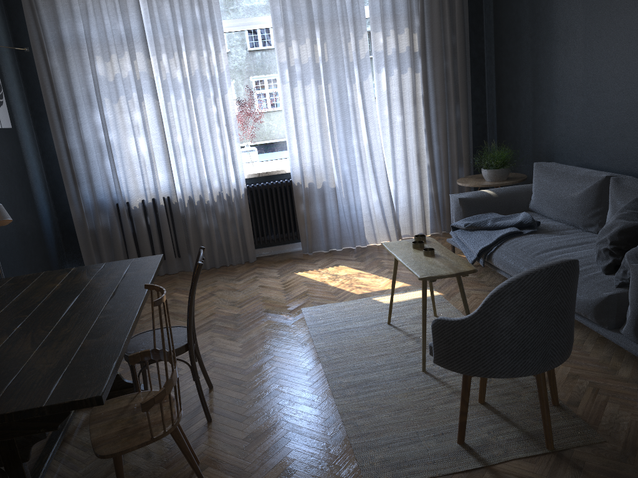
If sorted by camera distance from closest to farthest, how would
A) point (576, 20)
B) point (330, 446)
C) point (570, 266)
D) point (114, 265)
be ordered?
point (570, 266) < point (330, 446) < point (114, 265) < point (576, 20)

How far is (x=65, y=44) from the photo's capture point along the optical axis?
15.4ft

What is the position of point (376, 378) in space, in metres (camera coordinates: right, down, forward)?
(0.30, 0.70, 2.94)

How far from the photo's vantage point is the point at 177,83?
15.9 ft

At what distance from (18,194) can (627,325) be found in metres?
4.30

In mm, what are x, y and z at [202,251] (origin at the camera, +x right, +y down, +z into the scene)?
(-570, 16, 2709)

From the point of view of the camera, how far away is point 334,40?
4.97 m

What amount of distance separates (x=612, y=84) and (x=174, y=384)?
11.2ft

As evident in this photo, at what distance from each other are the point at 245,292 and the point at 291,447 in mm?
2197

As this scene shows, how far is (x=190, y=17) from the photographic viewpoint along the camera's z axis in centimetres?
477

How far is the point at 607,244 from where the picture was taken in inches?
114

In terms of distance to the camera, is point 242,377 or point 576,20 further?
point 576,20

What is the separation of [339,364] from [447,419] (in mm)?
793

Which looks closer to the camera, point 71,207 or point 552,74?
point 552,74

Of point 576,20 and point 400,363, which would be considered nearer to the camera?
point 400,363

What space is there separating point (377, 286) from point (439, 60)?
2321 millimetres

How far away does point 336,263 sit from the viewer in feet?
16.5

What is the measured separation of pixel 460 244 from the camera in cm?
413

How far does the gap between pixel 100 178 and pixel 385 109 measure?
271cm

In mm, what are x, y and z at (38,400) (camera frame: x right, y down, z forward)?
(-817, 445, 1607)

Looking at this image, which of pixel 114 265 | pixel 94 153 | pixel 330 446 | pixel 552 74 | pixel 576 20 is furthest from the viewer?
pixel 94 153

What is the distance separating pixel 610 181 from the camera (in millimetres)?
3481

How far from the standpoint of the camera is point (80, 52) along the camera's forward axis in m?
4.71
